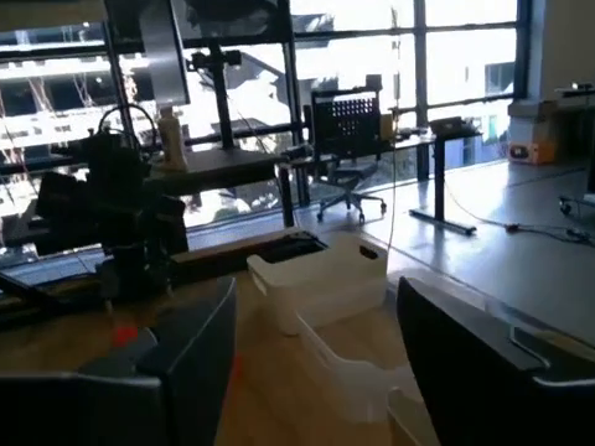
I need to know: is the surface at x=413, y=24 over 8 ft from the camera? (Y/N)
Y

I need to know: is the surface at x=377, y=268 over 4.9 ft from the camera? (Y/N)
N

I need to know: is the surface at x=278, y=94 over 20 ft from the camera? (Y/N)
N

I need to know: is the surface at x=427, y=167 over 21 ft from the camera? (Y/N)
N

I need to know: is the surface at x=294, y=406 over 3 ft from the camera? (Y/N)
N

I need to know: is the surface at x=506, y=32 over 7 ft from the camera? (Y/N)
Y

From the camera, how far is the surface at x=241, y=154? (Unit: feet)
4.8

